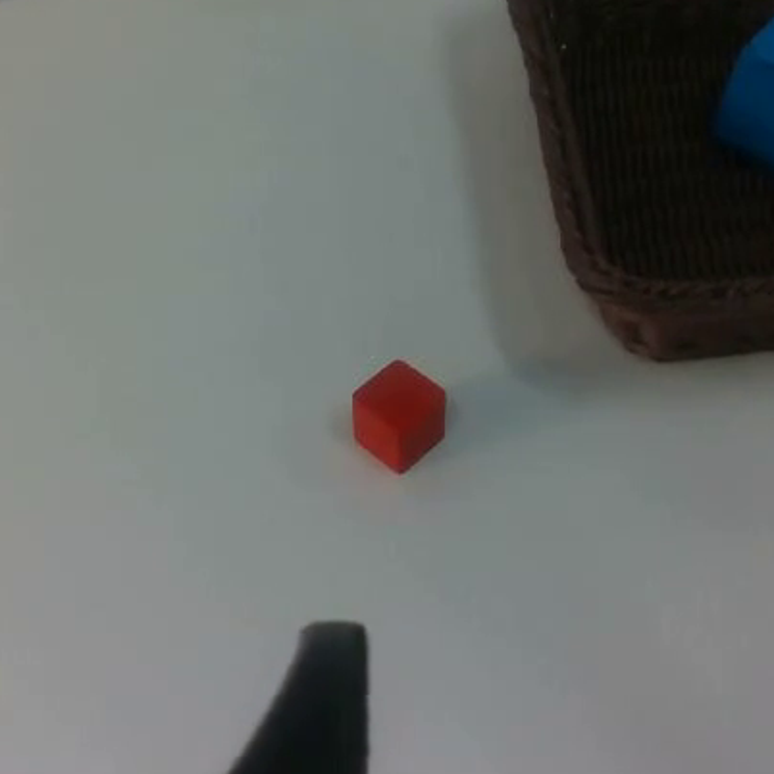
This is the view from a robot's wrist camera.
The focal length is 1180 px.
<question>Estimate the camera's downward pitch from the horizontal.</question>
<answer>around 50 degrees</answer>
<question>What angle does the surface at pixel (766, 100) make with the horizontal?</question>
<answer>around 89 degrees</answer>
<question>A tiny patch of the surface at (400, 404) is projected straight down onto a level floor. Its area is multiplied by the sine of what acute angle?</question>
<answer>around 89 degrees</answer>
